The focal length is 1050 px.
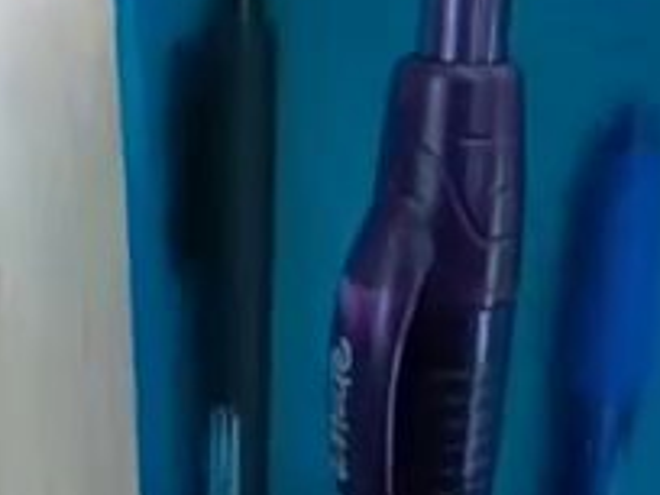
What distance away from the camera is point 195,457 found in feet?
0.457

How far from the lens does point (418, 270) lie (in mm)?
79

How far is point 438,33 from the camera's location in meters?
0.080

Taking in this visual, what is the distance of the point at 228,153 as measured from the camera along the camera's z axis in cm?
14.2

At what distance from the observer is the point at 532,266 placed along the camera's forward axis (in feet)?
0.501

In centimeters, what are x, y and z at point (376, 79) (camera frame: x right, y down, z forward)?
(0.6, -2.3, 14.9)

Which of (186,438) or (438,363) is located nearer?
(438,363)

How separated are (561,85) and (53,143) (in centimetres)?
7.1

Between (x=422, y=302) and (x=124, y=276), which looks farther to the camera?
(x=124, y=276)

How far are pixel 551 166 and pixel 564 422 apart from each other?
0.037 metres

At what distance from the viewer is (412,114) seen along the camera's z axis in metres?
0.079

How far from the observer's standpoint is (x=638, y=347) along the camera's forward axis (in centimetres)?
15.6

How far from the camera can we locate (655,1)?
15.7cm

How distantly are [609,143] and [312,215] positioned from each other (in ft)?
0.146

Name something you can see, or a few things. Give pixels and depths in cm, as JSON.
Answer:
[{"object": "purple pen", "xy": [431, 247], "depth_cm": 7.9}]

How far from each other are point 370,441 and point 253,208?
67mm

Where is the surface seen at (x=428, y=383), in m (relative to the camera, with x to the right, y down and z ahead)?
(0.007, 0.011, 0.080)
